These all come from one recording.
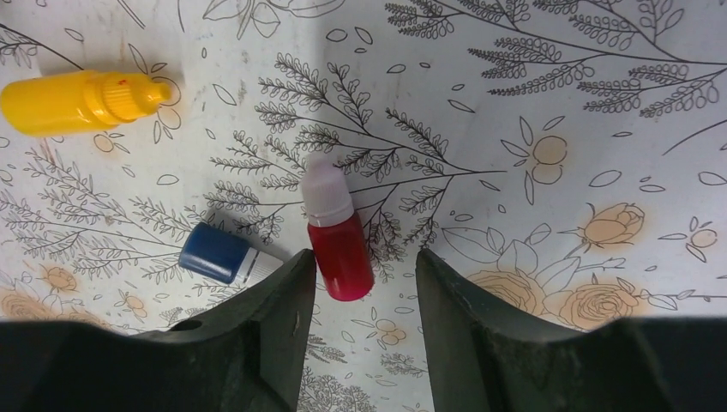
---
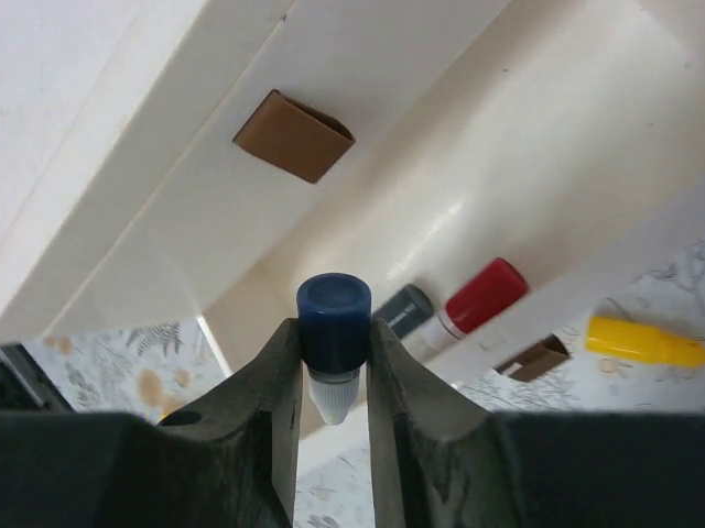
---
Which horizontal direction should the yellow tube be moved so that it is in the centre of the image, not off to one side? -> Left
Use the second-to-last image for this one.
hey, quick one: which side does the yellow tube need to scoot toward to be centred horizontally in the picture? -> Right
